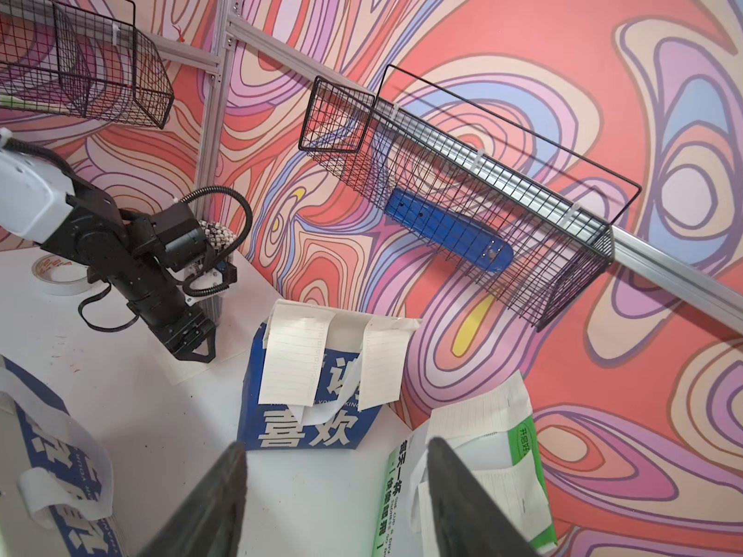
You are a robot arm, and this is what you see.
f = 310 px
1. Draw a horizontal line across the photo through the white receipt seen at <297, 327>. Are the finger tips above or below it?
below
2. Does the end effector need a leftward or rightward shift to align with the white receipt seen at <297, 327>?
left
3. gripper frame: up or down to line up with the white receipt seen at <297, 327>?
down
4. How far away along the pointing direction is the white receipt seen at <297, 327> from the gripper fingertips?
approximately 24.6 centimetres
